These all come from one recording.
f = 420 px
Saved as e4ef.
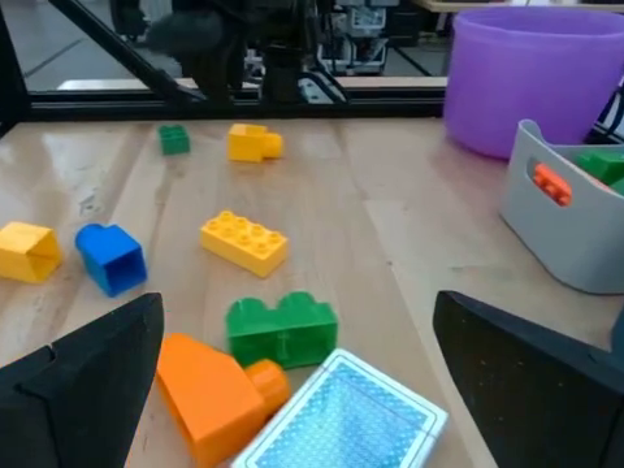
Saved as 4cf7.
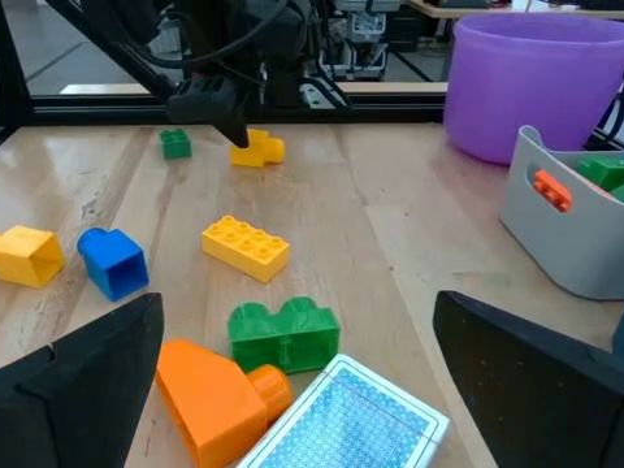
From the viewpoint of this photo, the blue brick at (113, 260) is 28.9 cm away.
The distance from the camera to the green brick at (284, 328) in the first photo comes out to 23.7 cm.
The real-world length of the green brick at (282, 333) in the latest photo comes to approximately 6.3 cm.
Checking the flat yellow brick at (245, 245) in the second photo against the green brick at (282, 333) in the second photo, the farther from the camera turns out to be the flat yellow brick.
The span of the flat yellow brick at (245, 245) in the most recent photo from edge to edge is 3.6 cm.
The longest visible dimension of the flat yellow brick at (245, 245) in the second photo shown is 6.8 cm.
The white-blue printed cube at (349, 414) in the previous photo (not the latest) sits 21.1 cm from the camera.
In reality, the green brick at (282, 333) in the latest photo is 4.0 cm wide.
